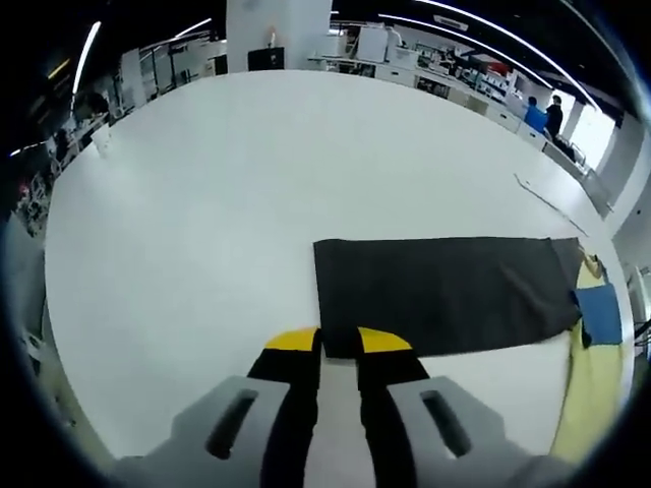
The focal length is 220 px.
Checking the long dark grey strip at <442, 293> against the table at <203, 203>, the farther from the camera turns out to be the table.
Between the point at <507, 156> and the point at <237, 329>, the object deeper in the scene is the point at <507, 156>.
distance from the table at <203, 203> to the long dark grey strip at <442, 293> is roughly 9.7 in
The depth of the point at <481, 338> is 4.9 in.
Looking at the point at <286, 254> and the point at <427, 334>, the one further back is the point at <286, 254>.
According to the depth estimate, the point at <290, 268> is 6.3 in from the camera.
